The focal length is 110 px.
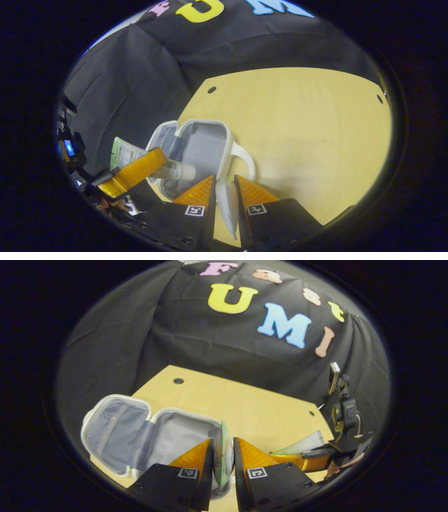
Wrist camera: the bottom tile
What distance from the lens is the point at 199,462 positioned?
71mm

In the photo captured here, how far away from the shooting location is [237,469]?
0.061 meters

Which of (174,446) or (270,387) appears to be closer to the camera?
(174,446)

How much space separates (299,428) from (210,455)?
2.014 ft

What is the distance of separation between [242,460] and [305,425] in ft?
2.158

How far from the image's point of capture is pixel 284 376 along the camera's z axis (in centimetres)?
80.6

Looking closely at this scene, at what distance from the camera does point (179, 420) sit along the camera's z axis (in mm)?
335

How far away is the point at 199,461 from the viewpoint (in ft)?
0.235

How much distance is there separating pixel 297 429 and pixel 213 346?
2.777ft

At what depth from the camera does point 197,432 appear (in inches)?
13.23

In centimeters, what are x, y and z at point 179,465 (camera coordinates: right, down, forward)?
(-3.4, 6.8, 6.2)

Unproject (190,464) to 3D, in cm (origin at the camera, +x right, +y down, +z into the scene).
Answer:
(-2.7, 6.8, 6.6)

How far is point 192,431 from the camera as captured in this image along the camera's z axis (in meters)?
0.335

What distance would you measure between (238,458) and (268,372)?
2.758 ft

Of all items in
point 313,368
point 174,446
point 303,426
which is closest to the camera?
point 174,446

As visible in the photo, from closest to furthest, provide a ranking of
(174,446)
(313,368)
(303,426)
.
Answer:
1. (174,446)
2. (303,426)
3. (313,368)

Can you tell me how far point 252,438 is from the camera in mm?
391

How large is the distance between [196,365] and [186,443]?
2.351 ft

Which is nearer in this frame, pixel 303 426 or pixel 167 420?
pixel 167 420

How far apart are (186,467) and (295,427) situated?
62.4 cm

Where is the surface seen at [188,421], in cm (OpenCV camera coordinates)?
(-11.4, 12.1, 33.2)

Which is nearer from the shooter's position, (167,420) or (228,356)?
(167,420)

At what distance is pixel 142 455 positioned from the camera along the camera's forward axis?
18.4 cm
